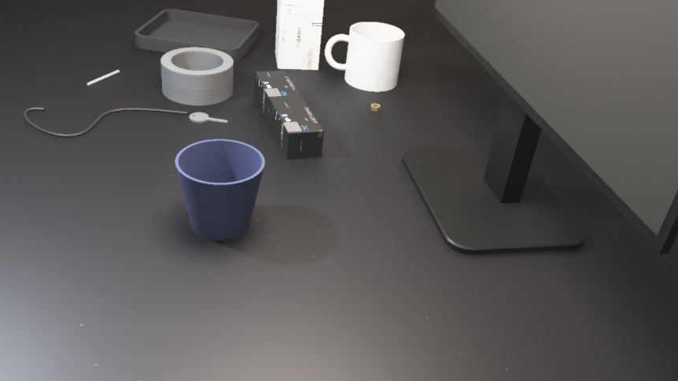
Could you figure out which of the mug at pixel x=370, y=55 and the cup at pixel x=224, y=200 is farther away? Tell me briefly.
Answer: The mug sits farther back.
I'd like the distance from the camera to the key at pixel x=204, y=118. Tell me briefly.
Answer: Depth: 35.5 inches.
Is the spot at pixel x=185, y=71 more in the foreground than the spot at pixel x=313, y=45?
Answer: Yes
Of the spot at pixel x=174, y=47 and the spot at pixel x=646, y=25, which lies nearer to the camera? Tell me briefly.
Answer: The spot at pixel x=646, y=25 is nearer the lens.
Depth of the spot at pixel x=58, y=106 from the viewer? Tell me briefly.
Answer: Maybe 35.3 inches.
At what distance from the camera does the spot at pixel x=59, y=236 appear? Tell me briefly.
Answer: Approximately 26.1 inches.
